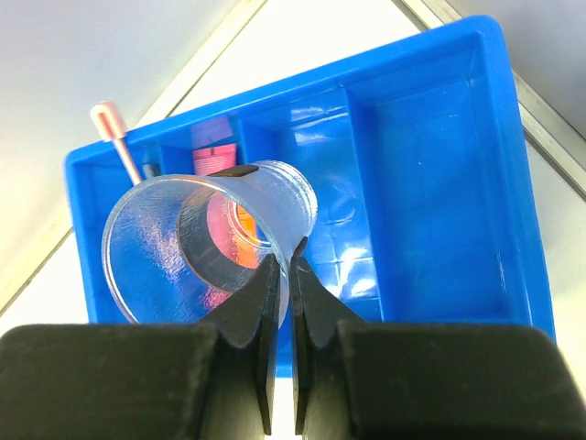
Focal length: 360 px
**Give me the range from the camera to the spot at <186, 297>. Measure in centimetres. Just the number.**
17.8

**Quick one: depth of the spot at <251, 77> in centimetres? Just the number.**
34.1

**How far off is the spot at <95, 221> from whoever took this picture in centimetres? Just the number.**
32.9

